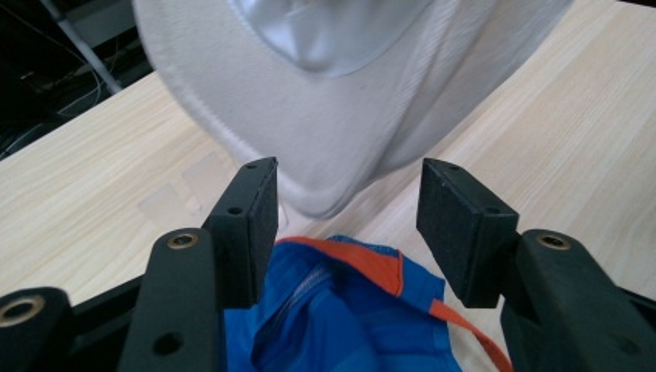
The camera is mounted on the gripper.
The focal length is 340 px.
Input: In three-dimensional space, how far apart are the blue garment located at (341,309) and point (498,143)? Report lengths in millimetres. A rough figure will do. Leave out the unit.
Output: 205
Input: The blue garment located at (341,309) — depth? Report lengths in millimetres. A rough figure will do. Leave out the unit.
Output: 201
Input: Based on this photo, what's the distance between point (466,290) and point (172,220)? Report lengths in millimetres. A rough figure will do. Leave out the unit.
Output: 229
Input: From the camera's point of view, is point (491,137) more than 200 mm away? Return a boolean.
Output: true
